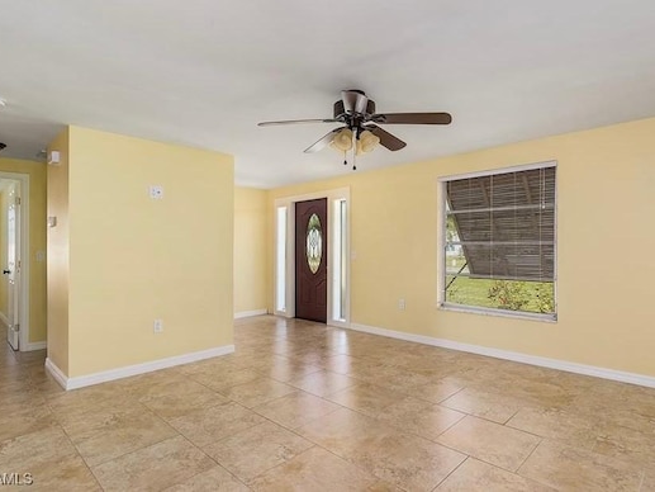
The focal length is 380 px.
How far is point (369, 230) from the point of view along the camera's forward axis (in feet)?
17.7

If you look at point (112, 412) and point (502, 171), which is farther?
point (502, 171)

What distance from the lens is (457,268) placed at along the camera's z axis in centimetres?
453

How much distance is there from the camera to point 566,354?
353 centimetres

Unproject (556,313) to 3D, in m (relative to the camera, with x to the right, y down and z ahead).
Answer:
(2.29, 0.68, 3.62)

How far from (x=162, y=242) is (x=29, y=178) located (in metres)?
2.21

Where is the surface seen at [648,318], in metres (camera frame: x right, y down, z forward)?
(2.77, 0.63, 3.07)

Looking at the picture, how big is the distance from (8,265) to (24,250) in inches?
76.8

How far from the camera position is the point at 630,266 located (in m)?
3.16

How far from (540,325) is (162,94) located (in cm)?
394

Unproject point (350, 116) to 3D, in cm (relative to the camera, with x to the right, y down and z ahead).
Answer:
(16, -85, 248)

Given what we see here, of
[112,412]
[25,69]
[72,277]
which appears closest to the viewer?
[25,69]

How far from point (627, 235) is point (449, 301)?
2.00m

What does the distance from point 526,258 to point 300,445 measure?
117 inches

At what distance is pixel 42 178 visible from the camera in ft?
16.2

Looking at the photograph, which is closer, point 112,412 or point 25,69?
point 25,69

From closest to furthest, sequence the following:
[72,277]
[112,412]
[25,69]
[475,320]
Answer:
[25,69]
[112,412]
[72,277]
[475,320]

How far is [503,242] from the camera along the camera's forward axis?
4.05 metres

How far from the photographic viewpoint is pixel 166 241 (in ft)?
13.3

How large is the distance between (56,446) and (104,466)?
47 cm

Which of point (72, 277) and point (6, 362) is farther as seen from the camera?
point (6, 362)

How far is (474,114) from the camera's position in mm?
3050

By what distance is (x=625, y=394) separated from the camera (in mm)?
2913
